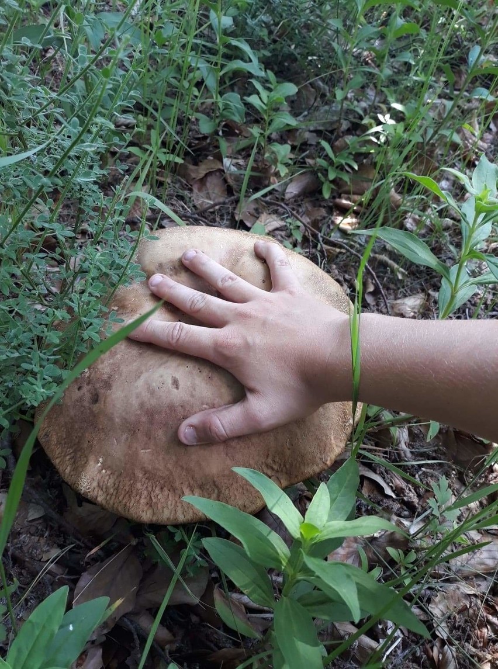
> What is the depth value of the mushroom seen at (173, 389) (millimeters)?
roughly 502 millimeters
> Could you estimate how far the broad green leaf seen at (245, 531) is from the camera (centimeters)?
roughly 40.9 centimeters
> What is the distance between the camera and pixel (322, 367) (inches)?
roughly 19.6 inches
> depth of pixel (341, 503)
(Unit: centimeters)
roughly 42.5 centimeters
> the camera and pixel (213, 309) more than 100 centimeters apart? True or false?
false
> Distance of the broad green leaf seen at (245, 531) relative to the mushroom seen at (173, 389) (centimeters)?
roughly 14.0 centimeters
